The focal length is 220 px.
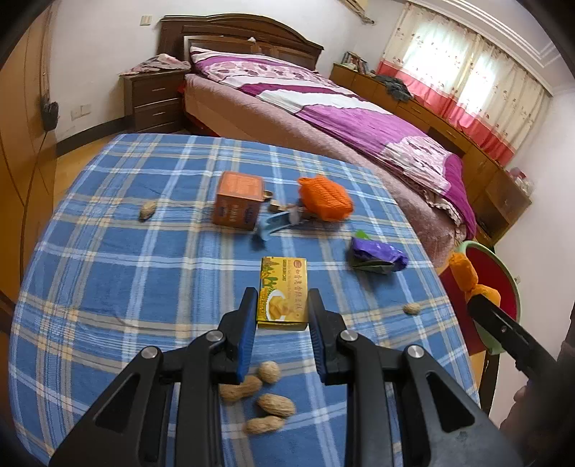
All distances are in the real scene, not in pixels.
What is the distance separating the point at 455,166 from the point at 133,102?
2.182m

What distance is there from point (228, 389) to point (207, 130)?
1.470 m

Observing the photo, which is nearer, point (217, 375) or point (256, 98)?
point (217, 375)

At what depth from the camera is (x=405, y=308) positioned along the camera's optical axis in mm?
230

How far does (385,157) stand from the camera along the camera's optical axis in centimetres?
75.0

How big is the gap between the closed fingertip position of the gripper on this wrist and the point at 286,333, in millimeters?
72

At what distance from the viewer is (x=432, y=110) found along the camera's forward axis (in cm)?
225.3

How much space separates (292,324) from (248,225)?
0.153m

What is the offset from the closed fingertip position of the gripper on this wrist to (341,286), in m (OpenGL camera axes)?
(0.063, -0.019, -0.103)

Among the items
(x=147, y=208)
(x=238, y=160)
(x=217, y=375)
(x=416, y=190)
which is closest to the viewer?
(x=217, y=375)

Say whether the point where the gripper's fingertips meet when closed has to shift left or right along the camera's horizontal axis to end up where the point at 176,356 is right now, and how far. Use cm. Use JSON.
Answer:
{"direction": "left", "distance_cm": 4.2}

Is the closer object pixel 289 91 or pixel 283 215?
pixel 283 215

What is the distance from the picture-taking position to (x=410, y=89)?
2349 millimetres

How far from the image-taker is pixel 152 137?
33.0 centimetres

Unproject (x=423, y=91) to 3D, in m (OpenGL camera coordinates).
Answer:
(2.031, 2.145, -2.235)

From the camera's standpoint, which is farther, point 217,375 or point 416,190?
point 416,190

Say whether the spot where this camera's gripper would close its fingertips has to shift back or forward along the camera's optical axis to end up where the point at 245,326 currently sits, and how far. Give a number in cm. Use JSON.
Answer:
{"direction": "back", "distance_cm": 4.3}

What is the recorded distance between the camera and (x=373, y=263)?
0.242m

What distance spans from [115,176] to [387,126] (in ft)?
4.772

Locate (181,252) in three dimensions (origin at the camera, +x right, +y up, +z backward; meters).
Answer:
(-0.104, -0.015, -0.204)

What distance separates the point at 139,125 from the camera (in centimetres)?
117.3

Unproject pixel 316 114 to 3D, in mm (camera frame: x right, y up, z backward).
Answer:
(142, 563, -888)

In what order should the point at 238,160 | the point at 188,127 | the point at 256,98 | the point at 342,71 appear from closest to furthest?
the point at 238,160, the point at 256,98, the point at 188,127, the point at 342,71

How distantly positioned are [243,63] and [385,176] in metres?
1.494

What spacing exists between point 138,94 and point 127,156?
132.0 cm

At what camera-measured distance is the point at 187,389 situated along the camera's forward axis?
0.166 ft

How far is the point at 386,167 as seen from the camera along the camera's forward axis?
752 millimetres
